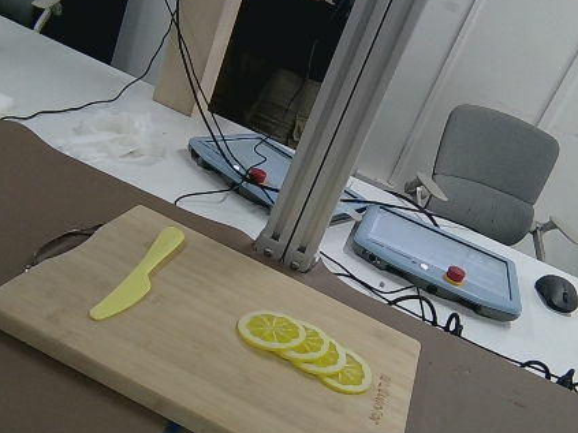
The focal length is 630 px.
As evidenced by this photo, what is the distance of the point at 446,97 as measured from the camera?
2472 mm

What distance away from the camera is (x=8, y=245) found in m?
0.566

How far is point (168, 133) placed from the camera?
4.018ft

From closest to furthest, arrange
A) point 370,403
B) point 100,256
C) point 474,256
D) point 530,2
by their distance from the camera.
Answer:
point 370,403, point 100,256, point 474,256, point 530,2

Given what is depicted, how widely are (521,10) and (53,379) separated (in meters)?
2.284

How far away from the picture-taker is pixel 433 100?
2484 millimetres

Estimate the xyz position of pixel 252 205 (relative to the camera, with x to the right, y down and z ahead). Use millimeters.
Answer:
(-62, -18, 1062)

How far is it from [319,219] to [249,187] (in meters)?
0.409

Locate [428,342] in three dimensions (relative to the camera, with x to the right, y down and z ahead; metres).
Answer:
(0.149, 0.135, 0.668)

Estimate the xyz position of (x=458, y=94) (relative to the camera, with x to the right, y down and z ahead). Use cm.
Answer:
(65.9, -47.3, 245.9)

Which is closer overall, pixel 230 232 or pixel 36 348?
pixel 36 348

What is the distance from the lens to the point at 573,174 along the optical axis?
245.7 centimetres

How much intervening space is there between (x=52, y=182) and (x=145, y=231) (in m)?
0.137

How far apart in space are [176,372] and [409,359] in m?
0.236

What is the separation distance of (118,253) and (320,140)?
22.7 centimetres

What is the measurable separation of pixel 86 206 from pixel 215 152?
47.7cm

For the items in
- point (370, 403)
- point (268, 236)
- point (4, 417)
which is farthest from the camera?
point (268, 236)

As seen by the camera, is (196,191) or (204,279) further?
(196,191)

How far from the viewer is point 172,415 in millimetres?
445

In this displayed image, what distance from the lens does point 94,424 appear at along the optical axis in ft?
1.393

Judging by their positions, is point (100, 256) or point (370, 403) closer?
point (370, 403)

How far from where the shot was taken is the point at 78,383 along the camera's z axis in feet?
1.478

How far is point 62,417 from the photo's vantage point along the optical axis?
0.420m
